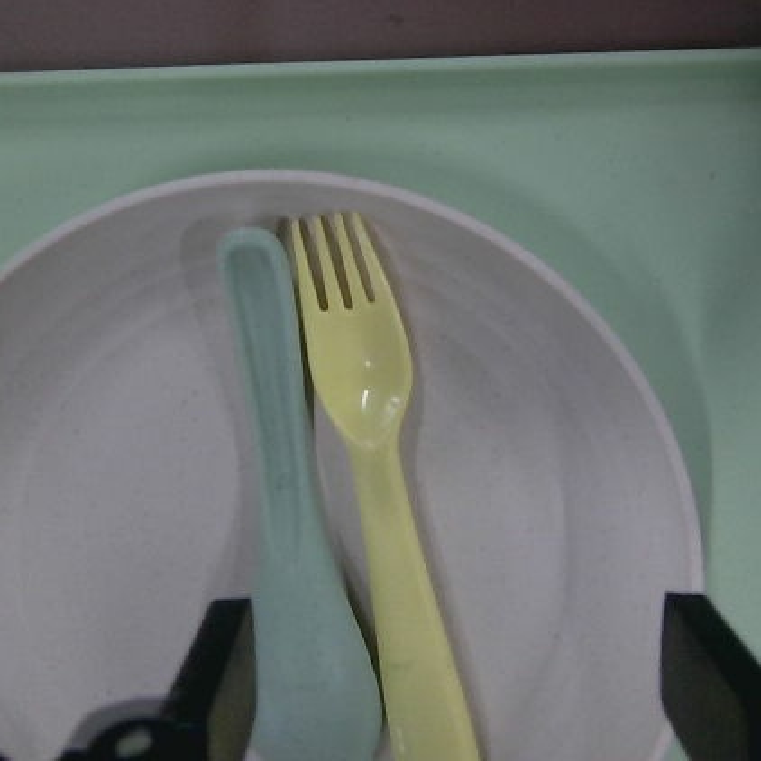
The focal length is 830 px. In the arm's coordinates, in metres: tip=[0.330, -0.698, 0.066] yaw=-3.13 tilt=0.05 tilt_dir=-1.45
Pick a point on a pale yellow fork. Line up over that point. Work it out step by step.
Pale yellow fork: pixel (350, 320)
Where the gripper would land: (441, 540)
Offset right in the picture ≈ -0.022 m
Offset up in the picture ≈ 0.059 m
Picture right, in the arm's axes = (cos(yaw), sin(yaw)) = (cos(-3.13), sin(-3.13)) = (-1.000, -0.012)
Picture up, in the arm's axes = (-sin(yaw), cos(yaw)) = (0.012, -1.000)
Move = offset right × picture right + offset up × picture up = -0.022 × (-1.000, -0.012) + 0.059 × (0.012, -1.000) = (0.023, -0.059) m
Goal = tip + move = (0.330, -0.698) + (0.023, -0.059) = (0.353, -0.757) m
Distance to move = √(0.023² + (-0.059)²) = 0.063 m
Already lined up (within 0.02 m)? 0.063 ≥ 0.02, so no
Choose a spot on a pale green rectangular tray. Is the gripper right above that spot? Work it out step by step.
Pale green rectangular tray: pixel (756, 210)
Where the gripper would land: (441, 540)
Offset right in the picture ≈ 0.083 m
Offset up in the picture ≈ 0.086 m
Picture right, in the arm's axes = (cos(yaw), sin(yaw)) = (cos(-3.13), sin(-3.13)) = (-1.000, -0.012)
Picture up, in the arm's axes = (-sin(yaw), cos(yaw)) = (0.012, -1.000)
Move = offset right × picture right + offset up × picture up = 0.083 × (-1.000, -0.012) + 0.086 × (0.012, -1.000) = (-0.082, -0.087) m
Goal = tip + move = (0.330, -0.698) + (-0.082, -0.087) = (0.248, -0.785) m
Distance to move = √((-0.082)² + (-0.087)²) = 0.120 m
Lined up (within 0.02 m)? 0.120 ≥ 0.02, so no
